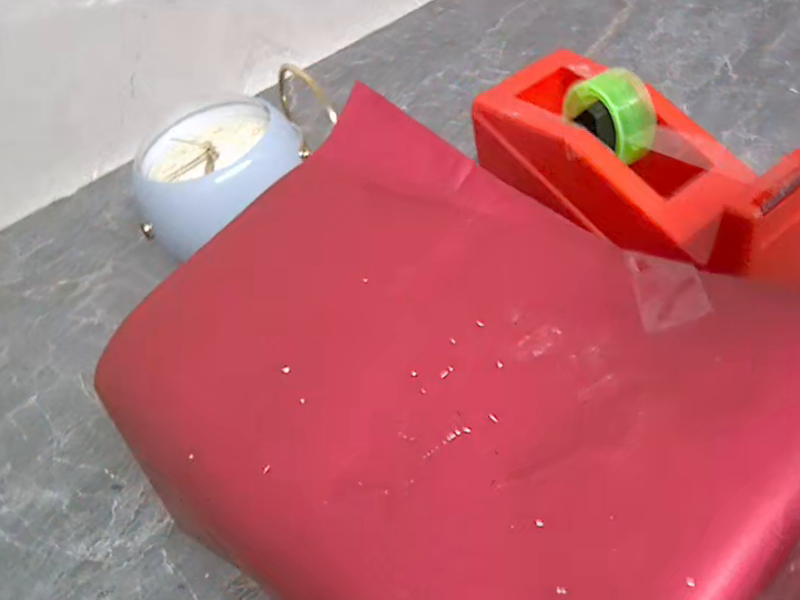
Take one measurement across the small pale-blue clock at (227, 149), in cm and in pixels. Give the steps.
Actual size ≈ 8.7 cm
Opposite edges: (142, 223), (278, 105)
Apparent size = √((278 − 142)² + (223 − 105)²) = 180 px
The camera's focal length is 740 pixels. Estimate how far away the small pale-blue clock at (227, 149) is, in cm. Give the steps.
Depth = focal length × actual size / apparent size = 740 × 8.7 / 180 = 35.8 cm
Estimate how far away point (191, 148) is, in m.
0.377
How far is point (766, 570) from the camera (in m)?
0.156
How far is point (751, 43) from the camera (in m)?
0.462
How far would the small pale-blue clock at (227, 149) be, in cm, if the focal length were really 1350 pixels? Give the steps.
Depth = focal length × actual size / apparent size = 1350 × 8.7 / 180 = 65.2 cm
